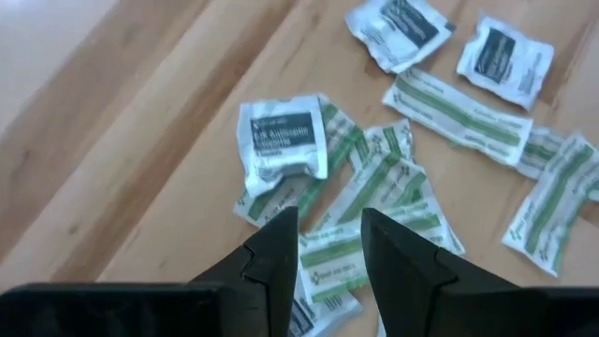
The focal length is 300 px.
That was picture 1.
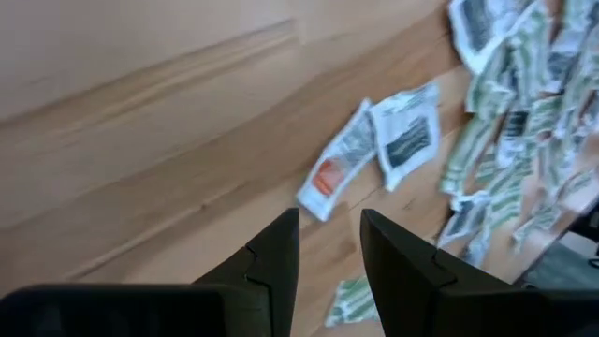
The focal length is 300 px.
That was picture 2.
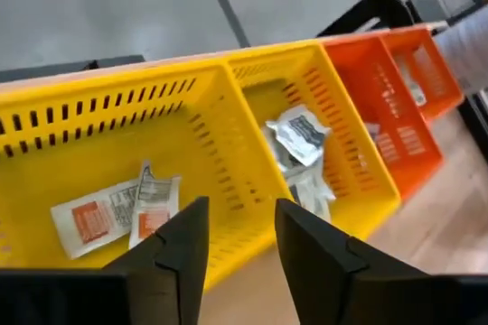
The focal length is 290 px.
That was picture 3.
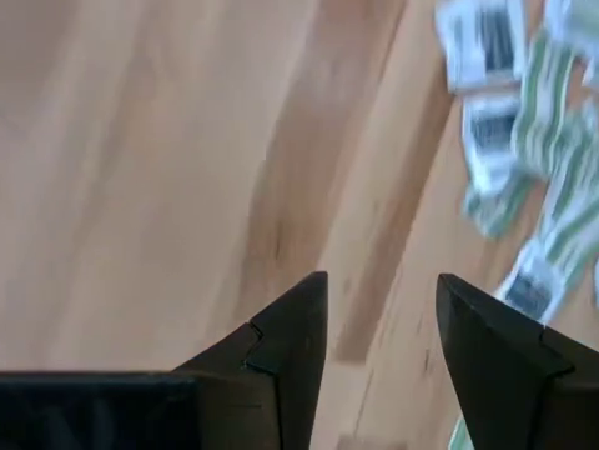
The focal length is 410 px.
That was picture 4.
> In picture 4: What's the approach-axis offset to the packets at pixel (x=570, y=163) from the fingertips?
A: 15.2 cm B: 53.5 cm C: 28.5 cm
A
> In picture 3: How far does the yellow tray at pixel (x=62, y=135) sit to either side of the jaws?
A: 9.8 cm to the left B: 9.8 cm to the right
A
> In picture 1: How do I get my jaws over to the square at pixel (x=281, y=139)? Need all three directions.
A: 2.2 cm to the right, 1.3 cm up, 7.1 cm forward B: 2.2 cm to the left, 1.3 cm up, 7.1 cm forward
B
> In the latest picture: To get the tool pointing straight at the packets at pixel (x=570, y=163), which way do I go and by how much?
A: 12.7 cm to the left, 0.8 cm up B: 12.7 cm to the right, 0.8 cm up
B
